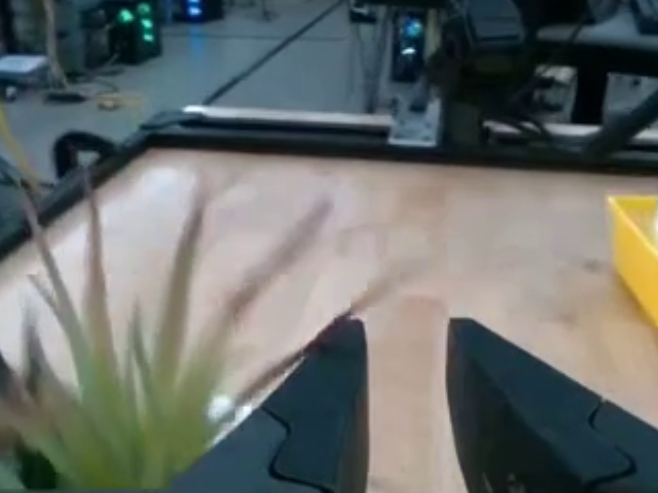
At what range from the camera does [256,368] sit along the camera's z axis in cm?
40.2

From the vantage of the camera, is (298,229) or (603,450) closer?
(603,450)

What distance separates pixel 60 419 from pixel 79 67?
171.48 inches

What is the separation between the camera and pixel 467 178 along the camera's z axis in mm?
696

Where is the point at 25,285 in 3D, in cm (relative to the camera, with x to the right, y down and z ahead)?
(-21.9, 2.8, 48.5)

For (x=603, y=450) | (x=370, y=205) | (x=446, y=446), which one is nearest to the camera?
(x=603, y=450)

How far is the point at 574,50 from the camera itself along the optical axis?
114.5 centimetres

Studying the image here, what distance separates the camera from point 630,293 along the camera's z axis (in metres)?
0.48

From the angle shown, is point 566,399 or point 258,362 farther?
point 258,362

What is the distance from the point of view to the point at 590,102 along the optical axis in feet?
3.84

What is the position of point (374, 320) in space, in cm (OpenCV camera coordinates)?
(3.1, 5.0, 45.1)

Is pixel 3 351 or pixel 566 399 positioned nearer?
pixel 566 399

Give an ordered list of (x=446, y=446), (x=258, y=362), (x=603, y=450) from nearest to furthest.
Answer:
(x=603, y=450)
(x=446, y=446)
(x=258, y=362)

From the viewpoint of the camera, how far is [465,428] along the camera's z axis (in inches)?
3.64

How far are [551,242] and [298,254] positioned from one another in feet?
0.70

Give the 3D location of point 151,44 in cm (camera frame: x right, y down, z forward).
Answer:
(-117.4, -134.0, 438.5)

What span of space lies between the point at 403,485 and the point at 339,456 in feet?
0.90

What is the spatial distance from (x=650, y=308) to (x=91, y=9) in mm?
4253

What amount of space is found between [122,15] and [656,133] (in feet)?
12.98

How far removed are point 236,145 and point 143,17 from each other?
380.7cm

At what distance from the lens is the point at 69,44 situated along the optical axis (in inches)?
157.58

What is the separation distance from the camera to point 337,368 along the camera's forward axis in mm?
86

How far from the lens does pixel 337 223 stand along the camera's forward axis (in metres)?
0.60
